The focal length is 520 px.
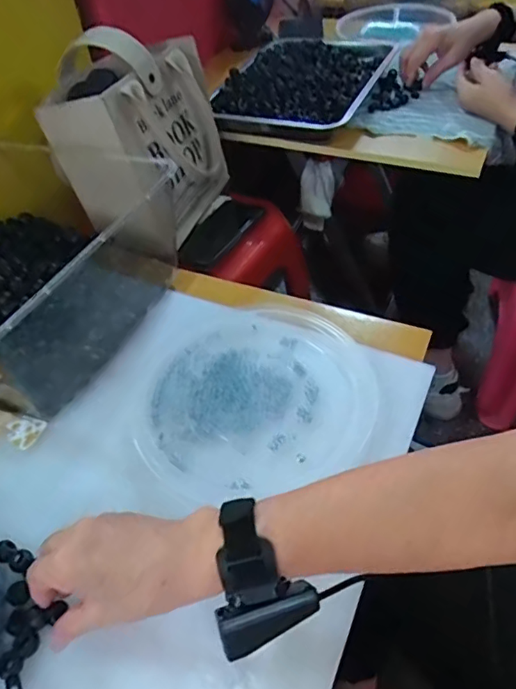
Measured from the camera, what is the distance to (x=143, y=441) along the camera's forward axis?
20.08 inches

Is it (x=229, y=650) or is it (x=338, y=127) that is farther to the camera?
(x=338, y=127)

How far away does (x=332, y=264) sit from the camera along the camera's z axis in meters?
1.213

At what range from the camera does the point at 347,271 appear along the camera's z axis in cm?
119.1

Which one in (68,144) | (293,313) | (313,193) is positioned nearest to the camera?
(293,313)

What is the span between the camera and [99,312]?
0.602 m

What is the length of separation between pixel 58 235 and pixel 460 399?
79.2cm

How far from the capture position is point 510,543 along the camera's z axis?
32.3cm

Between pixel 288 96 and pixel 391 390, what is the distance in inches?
21.66

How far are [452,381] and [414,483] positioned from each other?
745 millimetres

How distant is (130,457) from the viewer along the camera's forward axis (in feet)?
1.638

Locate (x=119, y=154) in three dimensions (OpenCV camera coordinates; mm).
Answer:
(-177, -242, 664)

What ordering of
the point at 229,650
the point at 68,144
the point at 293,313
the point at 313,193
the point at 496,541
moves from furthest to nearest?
the point at 313,193 → the point at 68,144 → the point at 293,313 → the point at 229,650 → the point at 496,541

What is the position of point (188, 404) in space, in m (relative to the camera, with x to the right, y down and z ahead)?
(-0.072, 0.063, 0.541)

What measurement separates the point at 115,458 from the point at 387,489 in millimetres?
280

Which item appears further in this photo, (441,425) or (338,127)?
(441,425)

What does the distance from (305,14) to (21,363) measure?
1268mm

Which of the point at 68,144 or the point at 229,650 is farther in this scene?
the point at 68,144

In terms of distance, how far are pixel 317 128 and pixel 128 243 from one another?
1.085 feet

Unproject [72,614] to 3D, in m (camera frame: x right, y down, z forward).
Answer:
(-0.134, 0.195, 0.375)

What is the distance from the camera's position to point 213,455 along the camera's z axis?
501 millimetres

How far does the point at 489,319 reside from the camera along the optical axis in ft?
4.015

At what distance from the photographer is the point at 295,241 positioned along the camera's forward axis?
0.871m
